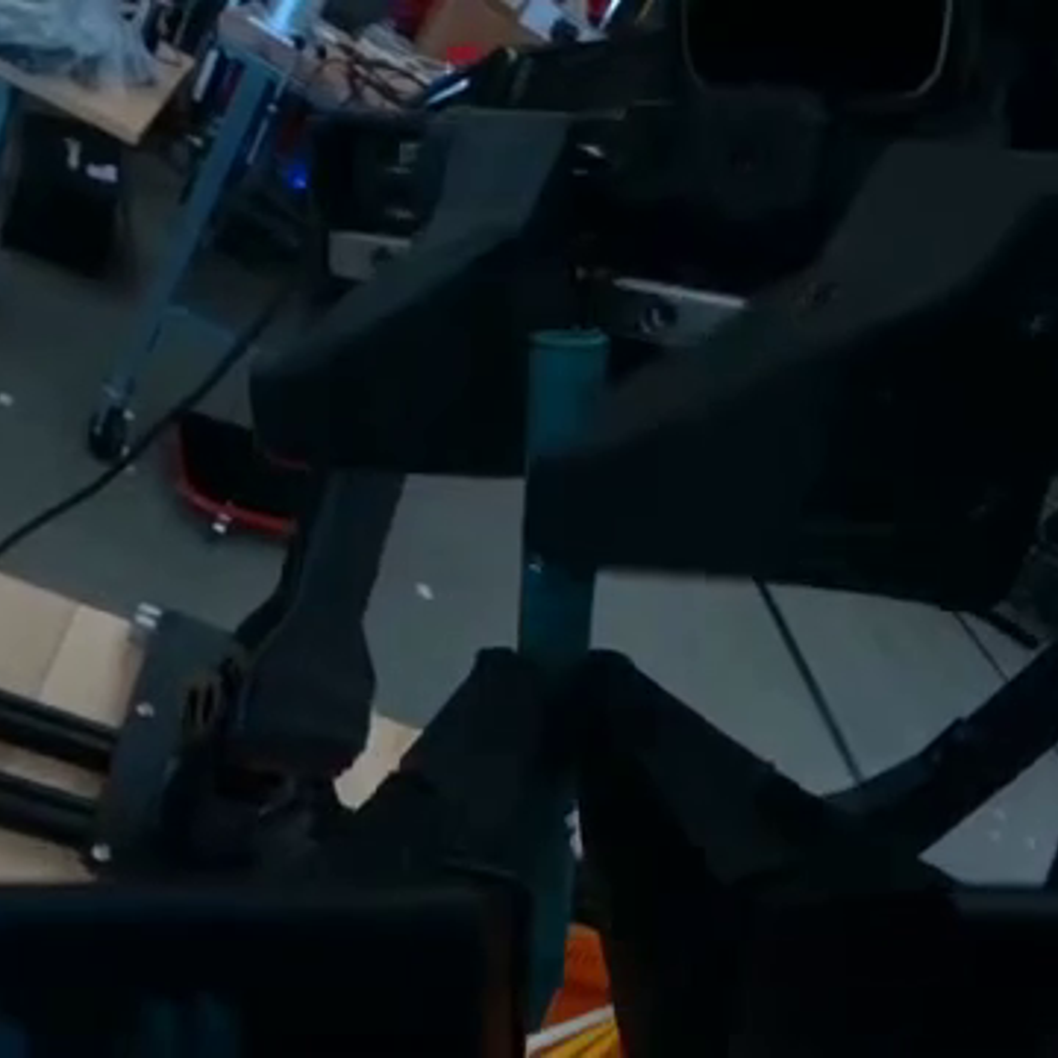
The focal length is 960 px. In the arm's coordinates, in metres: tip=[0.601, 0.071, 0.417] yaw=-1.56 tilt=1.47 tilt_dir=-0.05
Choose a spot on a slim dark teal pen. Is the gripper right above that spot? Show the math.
Slim dark teal pen: pixel (553, 612)
Where the gripper would land: (564, 703)
Offset right in the image ≈ -0.009 m
Offset up in the image ≈ -0.004 m
Image right, in the arm's axes = (cos(yaw), sin(yaw)) = (cos(-1.56), sin(-1.56)) = (0.011, -1.000)
Image up, in the arm's axes = (-sin(yaw), cos(yaw)) = (1.000, 0.011)
Move = offset right × image right + offset up × image up = -0.009 × (0.011, -1.000) + (-0.004) × (1.000, 0.011) = (-0.004, 0.009) m
Target = tip + move = (0.601, 0.071) + (-0.004, 0.009) = (0.597, 0.080) m
Length of the move = √((-0.004)² + 0.009²) = 0.010 m
Lined up (within 0.02 m)? 0.010 < 0.02, so yes
